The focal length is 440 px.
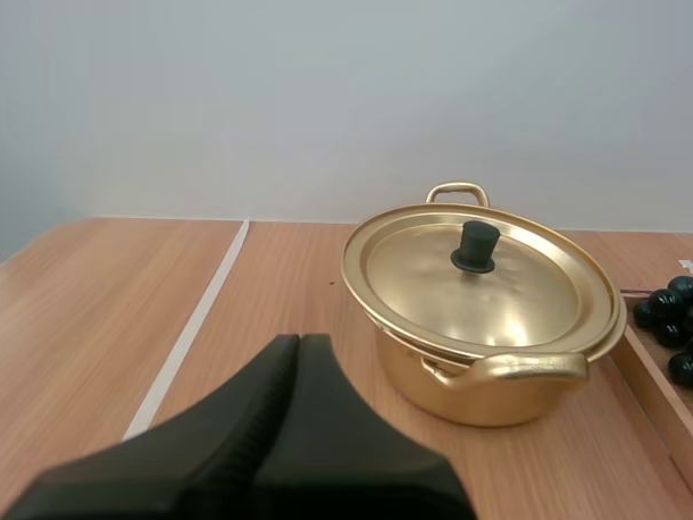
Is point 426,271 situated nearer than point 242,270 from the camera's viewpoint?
Yes

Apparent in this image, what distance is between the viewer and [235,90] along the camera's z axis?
0.42 metres

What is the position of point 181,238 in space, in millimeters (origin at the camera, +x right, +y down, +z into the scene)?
(-175, -22, 471)

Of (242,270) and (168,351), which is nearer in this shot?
(168,351)

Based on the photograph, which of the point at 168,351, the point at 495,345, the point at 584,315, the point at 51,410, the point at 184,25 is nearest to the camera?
the point at 495,345

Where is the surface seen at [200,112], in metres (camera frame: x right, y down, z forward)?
(-0.145, -0.146, 0.440)

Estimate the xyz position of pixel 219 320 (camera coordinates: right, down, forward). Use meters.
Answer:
(-0.101, 0.049, 0.355)

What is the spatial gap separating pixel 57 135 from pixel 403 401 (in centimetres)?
44.2

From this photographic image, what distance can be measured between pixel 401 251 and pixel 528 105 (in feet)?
0.76

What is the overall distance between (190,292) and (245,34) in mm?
237

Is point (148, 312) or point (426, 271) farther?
point (148, 312)

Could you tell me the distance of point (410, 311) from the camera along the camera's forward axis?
0.25 m

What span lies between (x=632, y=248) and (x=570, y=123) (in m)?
0.15

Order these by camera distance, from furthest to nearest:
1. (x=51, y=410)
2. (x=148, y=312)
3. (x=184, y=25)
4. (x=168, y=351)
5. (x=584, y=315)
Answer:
(x=184, y=25) > (x=148, y=312) > (x=168, y=351) > (x=51, y=410) > (x=584, y=315)

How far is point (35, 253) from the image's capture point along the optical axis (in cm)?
44.9

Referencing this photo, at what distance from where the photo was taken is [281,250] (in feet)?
1.48

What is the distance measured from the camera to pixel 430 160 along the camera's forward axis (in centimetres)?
45.2

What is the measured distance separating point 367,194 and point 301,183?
72mm

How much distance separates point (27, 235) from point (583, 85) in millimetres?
635

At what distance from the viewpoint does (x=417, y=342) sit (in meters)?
0.22

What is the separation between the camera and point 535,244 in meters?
0.31

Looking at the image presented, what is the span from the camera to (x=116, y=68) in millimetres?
421

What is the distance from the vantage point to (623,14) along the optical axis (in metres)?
0.37
